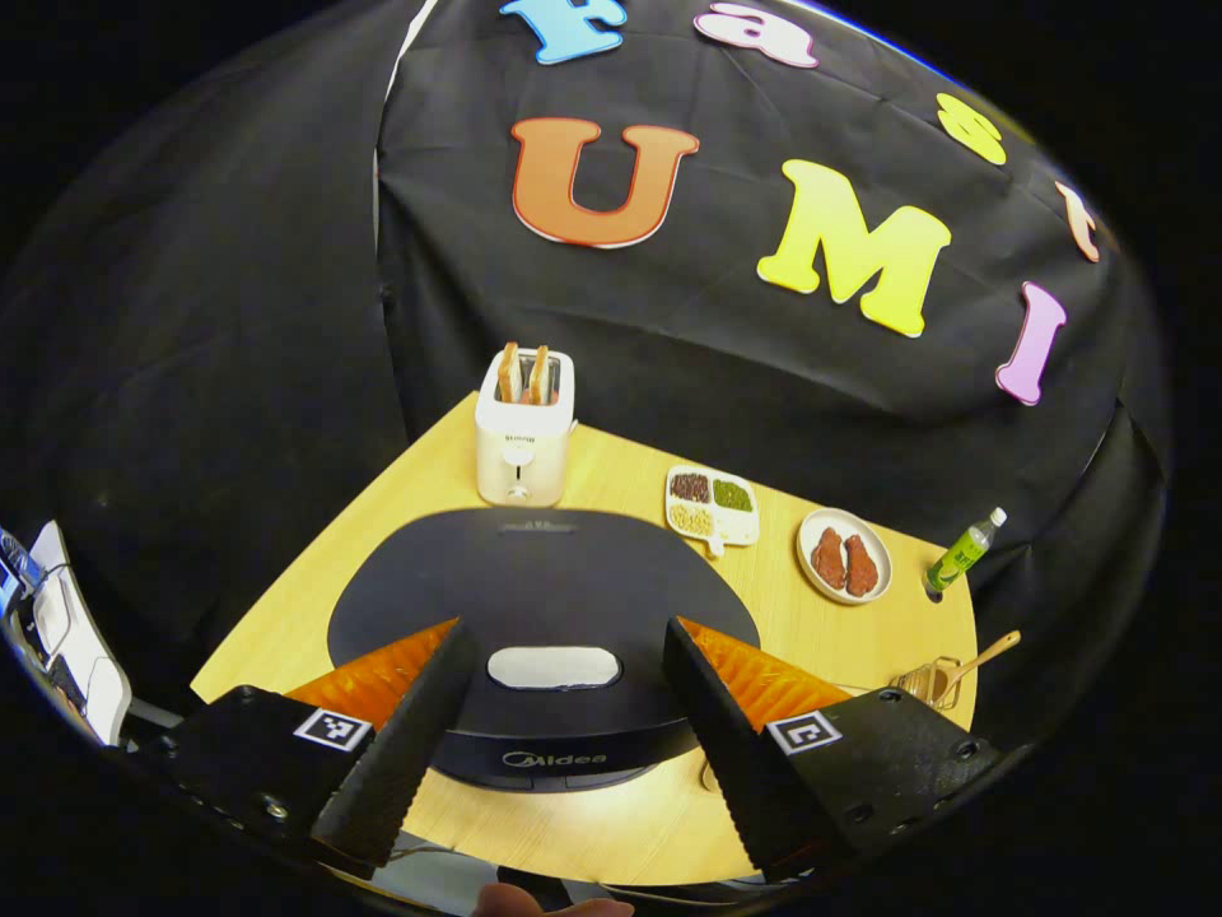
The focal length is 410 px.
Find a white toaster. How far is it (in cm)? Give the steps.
Pixel: (523, 427)
Edge pixels: (475, 428), (570, 428)
Apparent span = 570 - 475 = 95 px
Physical span ≈ 10.6 cm
Depth = focal length · physical span / apparent span = 410 · 10.6 / 95 = 45.7 cm
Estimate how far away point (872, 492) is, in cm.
72.6
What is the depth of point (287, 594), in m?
0.36
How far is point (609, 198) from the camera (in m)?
0.53
